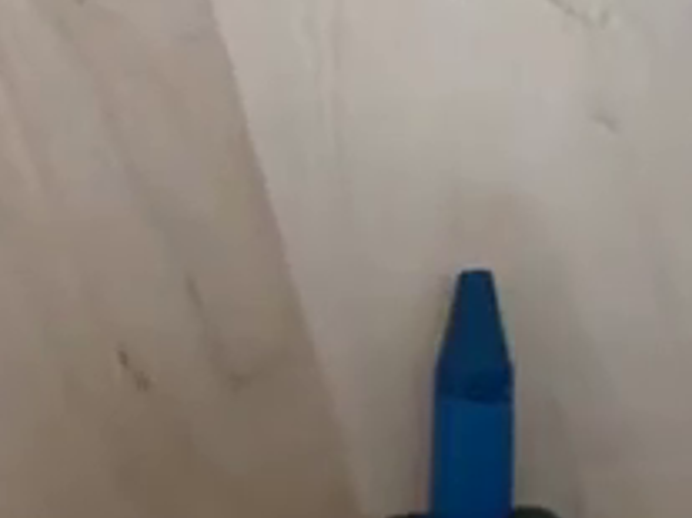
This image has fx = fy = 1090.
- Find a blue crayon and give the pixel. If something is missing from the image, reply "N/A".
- (463,489)
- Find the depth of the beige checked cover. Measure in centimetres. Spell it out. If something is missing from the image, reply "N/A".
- N/A
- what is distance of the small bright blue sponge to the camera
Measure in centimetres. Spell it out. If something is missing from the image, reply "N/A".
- N/A
